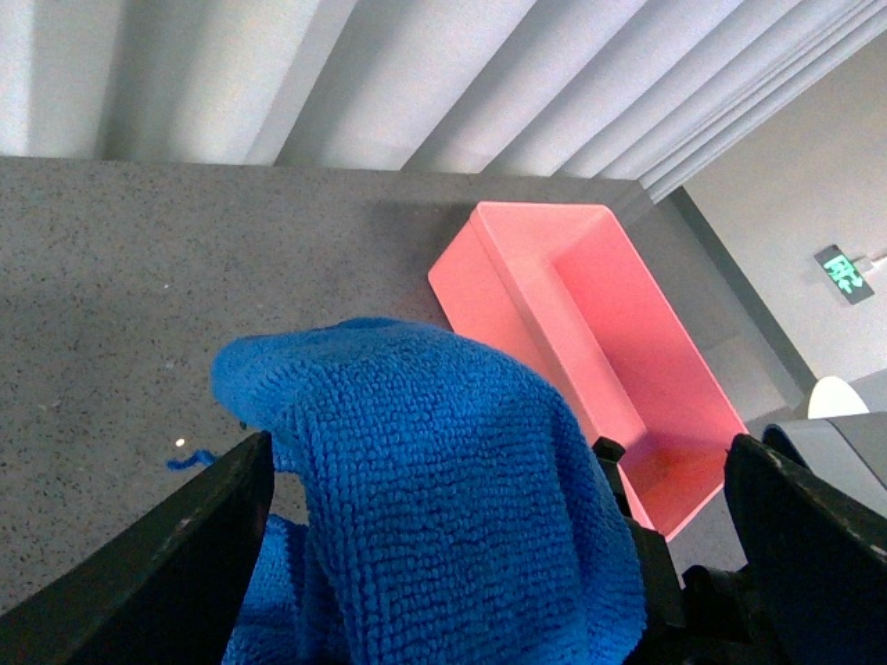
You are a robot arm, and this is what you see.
Q: How close are the fingertips to the bright royal-blue fluffy terry towel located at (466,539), distance-wise, in m? Just the number.
A: 0.016
